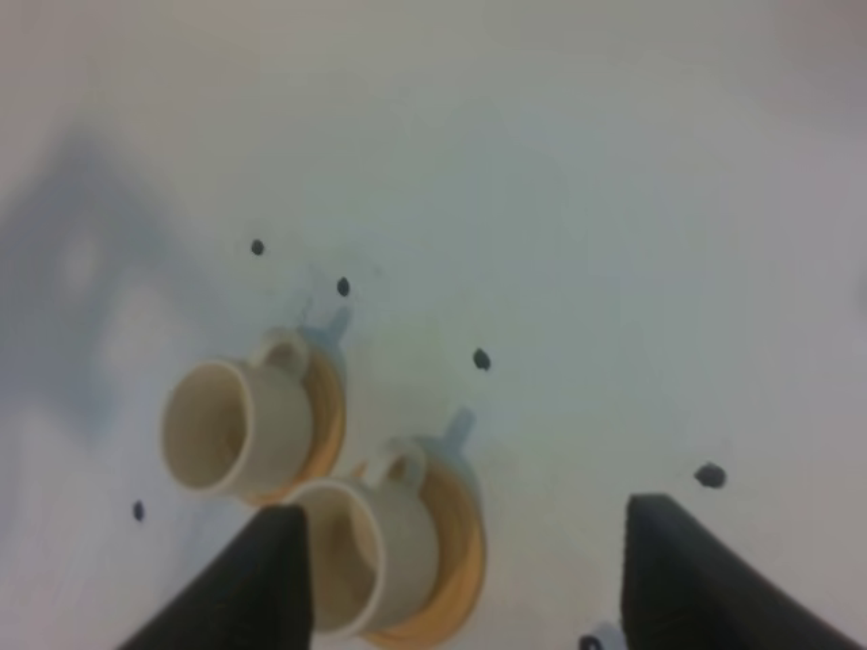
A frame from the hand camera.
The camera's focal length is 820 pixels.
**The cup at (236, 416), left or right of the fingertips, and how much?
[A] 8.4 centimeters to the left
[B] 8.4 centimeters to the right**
[A] 8.4 centimeters to the left

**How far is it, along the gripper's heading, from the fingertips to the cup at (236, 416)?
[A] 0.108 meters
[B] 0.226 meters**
[B] 0.226 meters

